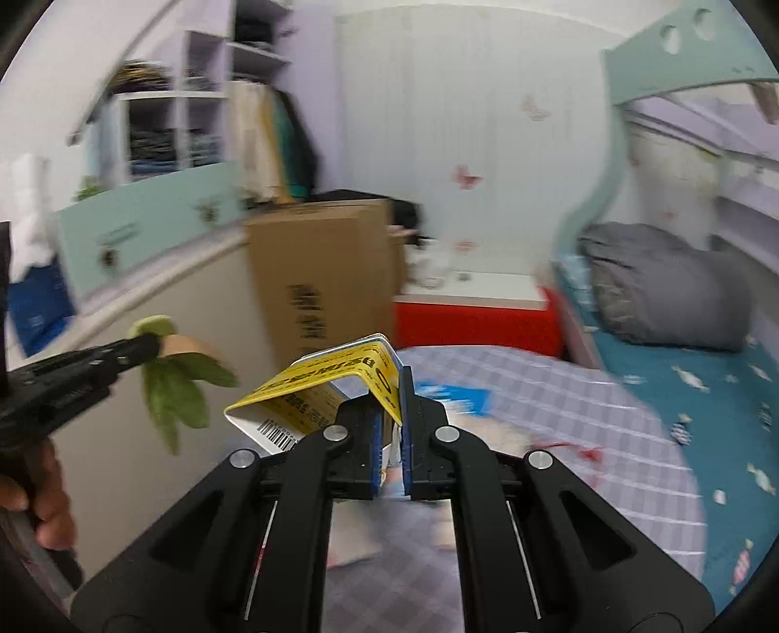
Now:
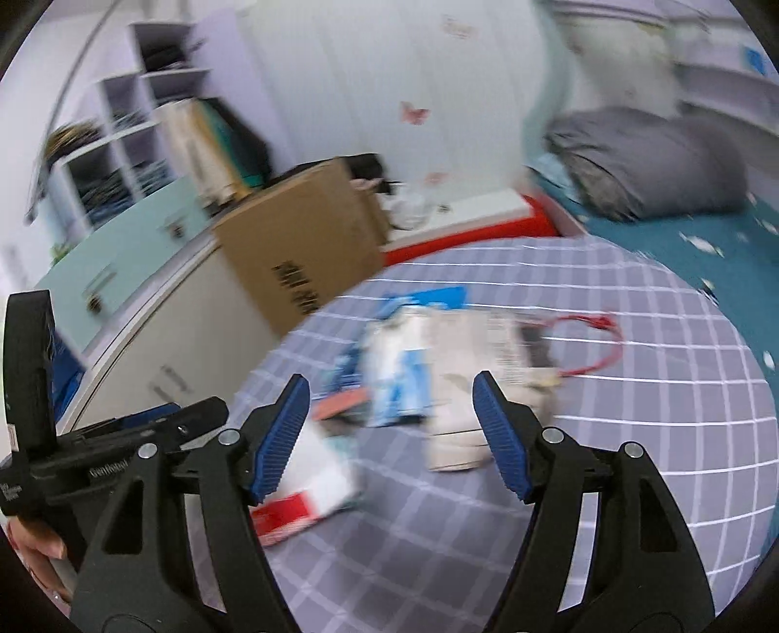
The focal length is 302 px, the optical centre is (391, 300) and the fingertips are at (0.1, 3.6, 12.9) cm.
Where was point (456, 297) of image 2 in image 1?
[480, 398]
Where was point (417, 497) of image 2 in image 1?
[418, 564]
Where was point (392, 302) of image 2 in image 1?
[427, 390]
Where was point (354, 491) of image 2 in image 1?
[373, 552]
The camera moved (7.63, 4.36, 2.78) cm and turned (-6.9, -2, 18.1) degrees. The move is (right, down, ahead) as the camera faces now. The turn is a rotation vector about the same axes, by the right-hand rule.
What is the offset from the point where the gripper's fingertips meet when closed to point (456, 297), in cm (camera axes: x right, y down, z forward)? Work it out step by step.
Match in image 1: (480, 398)
Lens distortion: too large to triangulate
Estimated depth ~ 31.8 cm
Right of the camera ~ 7.0 cm
Down from the camera ~ -0.3 cm
Offset = (right, down, depth) - fingertips = (7.0, -0.3, 31.8) - (0.1, 3.6, 12.9) = (6.9, -3.9, 18.9) cm
Would closing now pinch that exact spot? no
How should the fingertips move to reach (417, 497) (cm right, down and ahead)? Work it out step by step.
Match in image 1: (418, 564)
Lens distortion: too large to triangulate
Estimated depth ~ 17.3 cm
Right of the camera ~ 1.8 cm
Down from the camera ~ 13.5 cm
Offset = (right, down, depth) - fingertips = (1.8, 13.5, 17.3) - (0.1, 3.6, 12.9) = (1.7, 9.9, 4.4) cm
Would closing now pinch that exact spot? no
